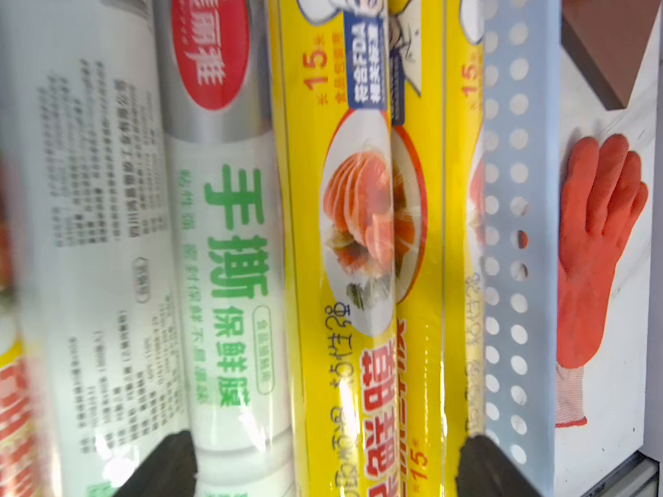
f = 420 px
**Question:** Which way, and how far, should the hand shift sideways to be centered on the white roll at <222, 240>? (in meters)
**Answer:** left 0.039

**Question:** Tell me the sideways offset of the yellow roll at <346, 240> relative to the end effector. (in meters)
**Answer:** right 0.004

**Question:** In gripper-forward terms, how far away is the yellow roll at <346, 240> from the tips? (in meters) Number only.
**Answer:** 0.058

**Question:** Robot self-check: advance 0.04 metres in gripper direction; still short of the white roll at <222, 240>?
**Answer:** Yes

